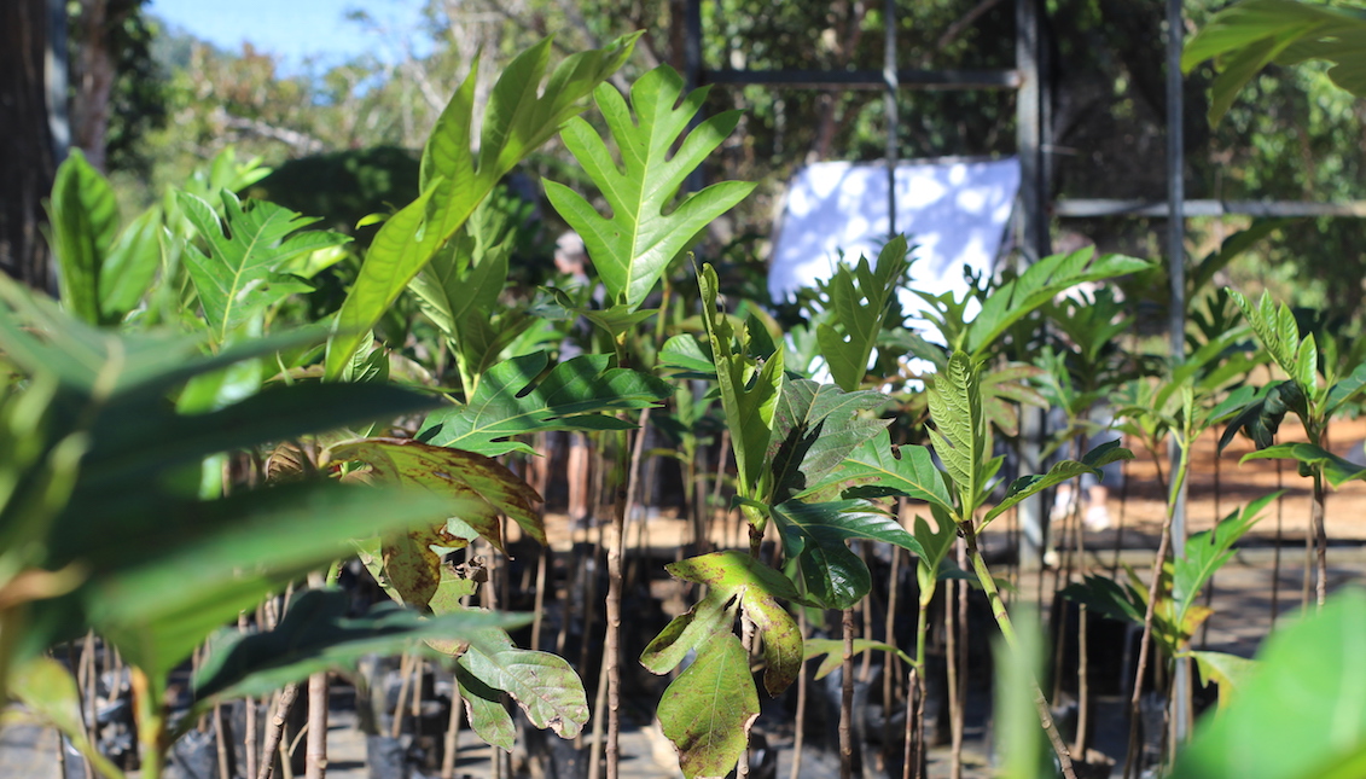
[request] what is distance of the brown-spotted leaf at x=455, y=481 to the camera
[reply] The camera is 1.699 m from the brown-spotted leaf at x=455, y=481.
